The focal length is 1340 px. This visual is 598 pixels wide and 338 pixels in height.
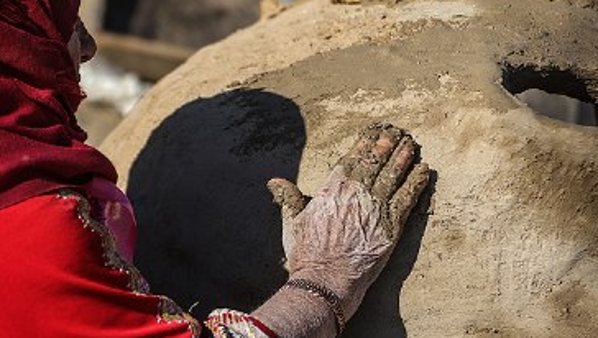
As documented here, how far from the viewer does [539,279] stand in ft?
7.59

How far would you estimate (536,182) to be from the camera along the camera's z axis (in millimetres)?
2318

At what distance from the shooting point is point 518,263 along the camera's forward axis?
2317 mm

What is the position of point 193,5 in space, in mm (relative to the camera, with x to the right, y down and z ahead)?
(-584, -900, 7436)

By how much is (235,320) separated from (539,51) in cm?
84

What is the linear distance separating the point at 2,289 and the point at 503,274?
87cm

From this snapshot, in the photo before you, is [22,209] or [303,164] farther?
[303,164]

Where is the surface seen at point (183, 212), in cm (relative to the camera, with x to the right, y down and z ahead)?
(-23, 9, 264)

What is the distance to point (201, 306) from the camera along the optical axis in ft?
8.39

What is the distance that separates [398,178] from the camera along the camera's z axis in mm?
2348

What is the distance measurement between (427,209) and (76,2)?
2.33ft

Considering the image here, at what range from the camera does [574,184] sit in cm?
230

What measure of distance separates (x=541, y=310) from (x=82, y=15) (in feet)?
15.6

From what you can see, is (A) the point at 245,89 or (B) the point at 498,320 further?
(A) the point at 245,89

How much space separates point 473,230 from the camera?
2.34m

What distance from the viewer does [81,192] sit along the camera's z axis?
2.09 meters

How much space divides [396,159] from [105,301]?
631mm

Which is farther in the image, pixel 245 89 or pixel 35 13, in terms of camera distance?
pixel 245 89

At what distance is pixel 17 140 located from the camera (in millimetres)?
2084

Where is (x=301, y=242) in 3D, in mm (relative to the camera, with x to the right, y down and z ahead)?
(4, 127, 2327)

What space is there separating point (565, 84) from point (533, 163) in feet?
1.07
